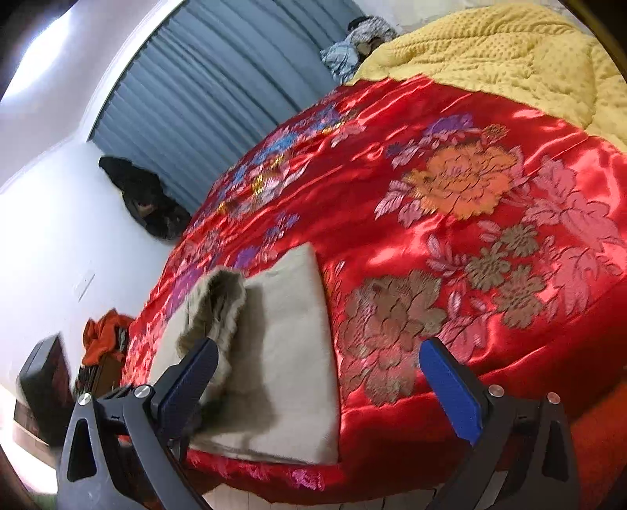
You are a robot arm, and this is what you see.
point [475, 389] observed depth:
6 cm.
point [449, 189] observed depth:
20 cm.
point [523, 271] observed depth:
11 cm.
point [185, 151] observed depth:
214 cm.
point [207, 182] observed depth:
244 cm.
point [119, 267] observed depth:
189 cm.
